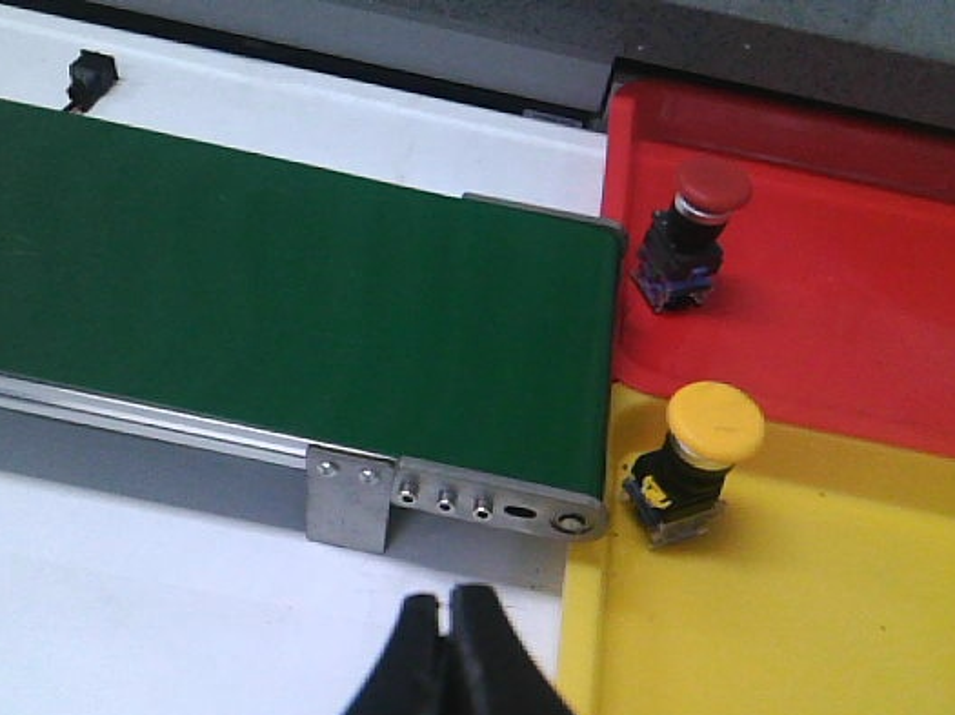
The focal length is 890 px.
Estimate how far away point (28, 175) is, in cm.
39.1
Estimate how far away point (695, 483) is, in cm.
36.0
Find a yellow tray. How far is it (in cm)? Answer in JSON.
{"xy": [806, 672], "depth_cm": 36.8}
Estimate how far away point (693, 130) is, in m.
0.562
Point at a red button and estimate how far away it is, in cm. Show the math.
Position in the image: (713, 182)
Opposite edges: (679, 185), (750, 185)
Apparent size = 750 − 679 = 71 px
Real size ≈ 3.4 cm
Distance from the camera = focal length × real size / apparent size = 890 × 3.4 / 71 = 42.6 cm
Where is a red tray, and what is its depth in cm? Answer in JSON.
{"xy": [868, 310], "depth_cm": 50.1}
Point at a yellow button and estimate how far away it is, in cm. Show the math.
Position in the image: (713, 419)
Opposite edges: (696, 382), (736, 462)
Apparent size = √((736 − 696)² + (462 − 382)²) = 89 px
Real size ≈ 3.6 cm
Distance from the camera = focal length × real size / apparent size = 890 × 3.6 / 89 = 36.0 cm
